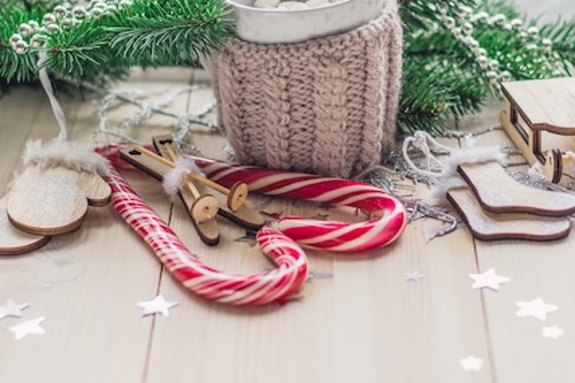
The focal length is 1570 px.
The depth of the red and white striped candy cane at pixel <319, 194> is 72 centimeters.
From the viewpoint of this photo, the small wooden ornament at pixel <199, 180> is 72 centimeters away.
